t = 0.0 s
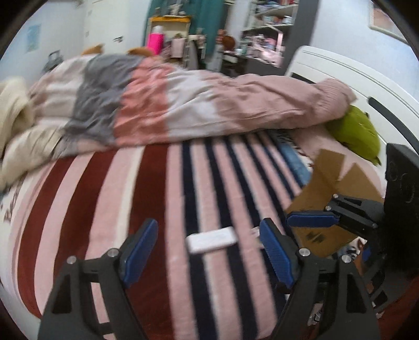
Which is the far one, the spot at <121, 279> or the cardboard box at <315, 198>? The cardboard box at <315, 198>
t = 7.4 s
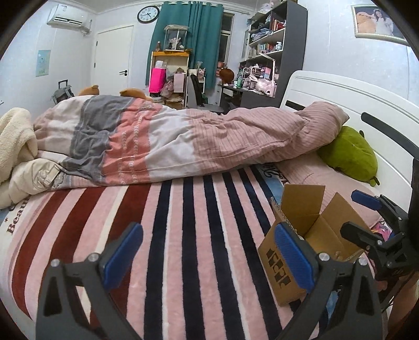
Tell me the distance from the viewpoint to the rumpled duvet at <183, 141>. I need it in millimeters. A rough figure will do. Approx. 514 millimetres
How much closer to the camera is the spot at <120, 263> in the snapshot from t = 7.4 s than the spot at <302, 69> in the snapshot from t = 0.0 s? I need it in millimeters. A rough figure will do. 886 millimetres
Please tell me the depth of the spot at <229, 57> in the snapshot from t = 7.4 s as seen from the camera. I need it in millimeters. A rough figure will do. Approx. 2263 millimetres
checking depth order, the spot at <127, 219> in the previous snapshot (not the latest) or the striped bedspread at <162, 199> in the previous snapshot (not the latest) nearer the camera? The spot at <127, 219> in the previous snapshot (not the latest)
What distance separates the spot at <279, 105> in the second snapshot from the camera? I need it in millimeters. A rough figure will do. Approx. 1328 millimetres
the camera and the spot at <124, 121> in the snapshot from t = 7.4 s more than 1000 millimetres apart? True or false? False
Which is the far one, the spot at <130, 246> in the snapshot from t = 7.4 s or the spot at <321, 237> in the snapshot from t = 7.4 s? The spot at <321, 237> in the snapshot from t = 7.4 s
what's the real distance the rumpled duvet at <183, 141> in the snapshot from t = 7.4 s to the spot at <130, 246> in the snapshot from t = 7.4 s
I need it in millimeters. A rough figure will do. Approx. 458 millimetres
